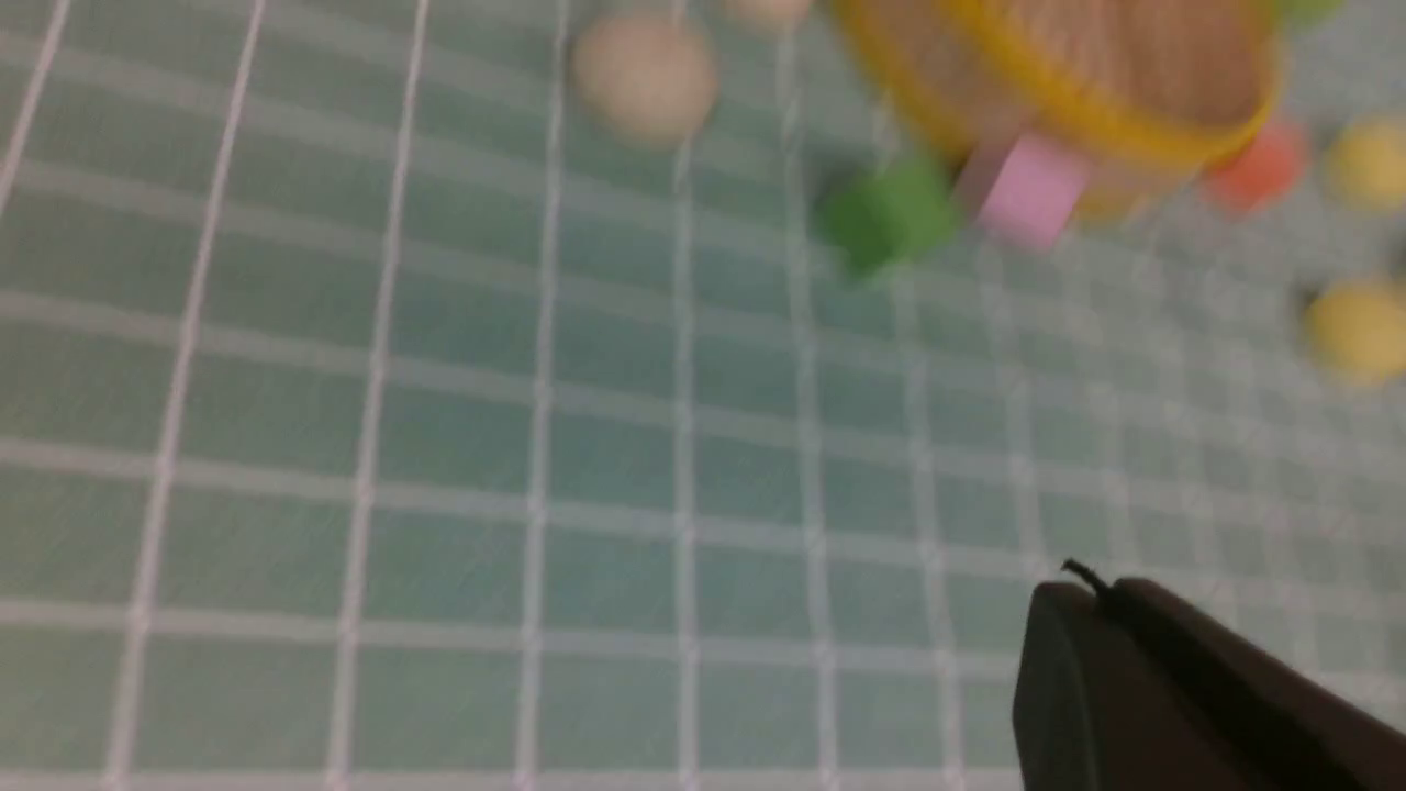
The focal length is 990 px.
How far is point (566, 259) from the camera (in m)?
0.317
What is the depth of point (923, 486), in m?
0.354
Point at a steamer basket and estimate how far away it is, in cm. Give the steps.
Location: (1139, 78)
Edge pixels: (897, 109), (1271, 109)
Size in pixels = 1271 - 897 = 374 px
Physical size ≈ 17.2 cm
Distance from the camera = focal length · physical size / size in pixels = 990 · 17.2 / 374 = 45.5 cm
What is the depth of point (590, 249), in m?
0.322
